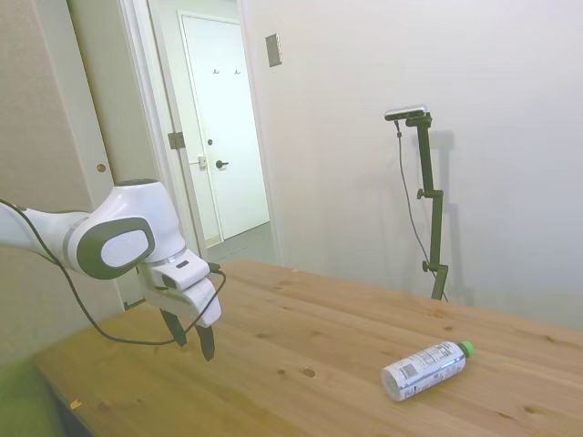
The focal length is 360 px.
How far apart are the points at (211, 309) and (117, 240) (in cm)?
19.0
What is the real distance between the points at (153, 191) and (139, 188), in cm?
2.1
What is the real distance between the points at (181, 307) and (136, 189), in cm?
21.9
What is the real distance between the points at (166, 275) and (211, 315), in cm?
10.1
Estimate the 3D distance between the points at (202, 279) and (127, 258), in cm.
12.9
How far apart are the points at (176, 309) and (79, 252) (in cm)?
20.7
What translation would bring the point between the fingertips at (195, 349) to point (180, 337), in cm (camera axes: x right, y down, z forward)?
-3.5, -1.7, 1.9
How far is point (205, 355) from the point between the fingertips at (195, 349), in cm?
5.2
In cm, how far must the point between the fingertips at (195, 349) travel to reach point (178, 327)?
5.6
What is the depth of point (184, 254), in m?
0.626
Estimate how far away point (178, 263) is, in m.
0.608
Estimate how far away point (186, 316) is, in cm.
63.3
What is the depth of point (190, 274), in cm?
58.7
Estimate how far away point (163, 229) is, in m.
0.589
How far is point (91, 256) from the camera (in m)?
0.501
